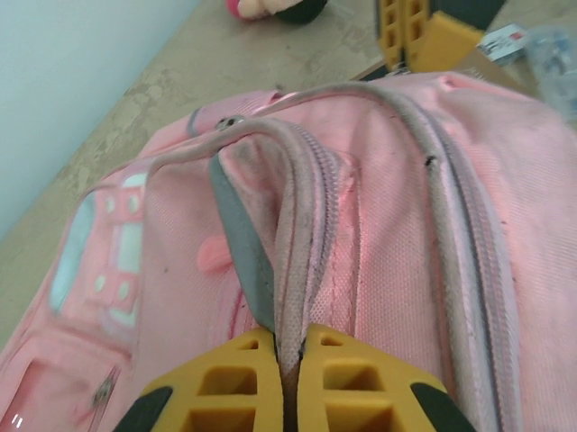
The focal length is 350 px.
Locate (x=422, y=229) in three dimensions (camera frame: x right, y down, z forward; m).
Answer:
(0.040, 0.005, 0.102)

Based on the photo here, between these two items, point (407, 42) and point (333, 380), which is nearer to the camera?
point (333, 380)

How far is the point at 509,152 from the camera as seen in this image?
0.377ft

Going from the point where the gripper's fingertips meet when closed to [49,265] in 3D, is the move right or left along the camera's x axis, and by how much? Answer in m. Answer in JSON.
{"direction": "left", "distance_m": 0.276}

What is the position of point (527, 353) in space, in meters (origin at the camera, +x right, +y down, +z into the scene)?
(0.069, 0.039, 0.098)

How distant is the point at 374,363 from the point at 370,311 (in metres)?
0.030

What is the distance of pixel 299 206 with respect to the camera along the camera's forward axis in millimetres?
92

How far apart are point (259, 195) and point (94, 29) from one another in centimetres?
61.9

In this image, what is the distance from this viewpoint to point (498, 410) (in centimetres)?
8.7

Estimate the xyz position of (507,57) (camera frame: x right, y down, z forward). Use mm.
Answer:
(256, -181, 400)

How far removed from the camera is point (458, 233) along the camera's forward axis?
0.323 feet

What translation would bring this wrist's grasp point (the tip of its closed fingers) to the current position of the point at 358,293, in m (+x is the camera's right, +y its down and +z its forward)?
(0.020, -0.011, 0.007)

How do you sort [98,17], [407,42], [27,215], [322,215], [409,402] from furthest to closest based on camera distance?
[98,17] → [27,215] → [407,42] → [322,215] → [409,402]

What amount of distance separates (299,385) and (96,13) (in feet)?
2.233

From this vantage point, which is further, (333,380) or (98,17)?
(98,17)

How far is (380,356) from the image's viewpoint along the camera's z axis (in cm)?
7.2

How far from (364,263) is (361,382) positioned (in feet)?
0.128

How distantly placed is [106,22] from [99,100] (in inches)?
5.03

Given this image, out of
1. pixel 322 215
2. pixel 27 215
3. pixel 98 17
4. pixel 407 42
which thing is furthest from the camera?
pixel 98 17

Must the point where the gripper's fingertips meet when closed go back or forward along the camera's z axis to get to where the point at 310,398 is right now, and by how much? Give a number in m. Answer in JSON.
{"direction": "back", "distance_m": 0.035}

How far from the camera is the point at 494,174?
112mm

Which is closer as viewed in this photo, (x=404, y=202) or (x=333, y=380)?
(x=333, y=380)

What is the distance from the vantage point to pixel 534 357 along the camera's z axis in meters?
0.098

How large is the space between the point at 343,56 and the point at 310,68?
1.95 inches

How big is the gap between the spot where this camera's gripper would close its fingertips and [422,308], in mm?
38

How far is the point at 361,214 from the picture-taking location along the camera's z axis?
110mm

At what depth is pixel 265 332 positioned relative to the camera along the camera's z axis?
0.279 feet
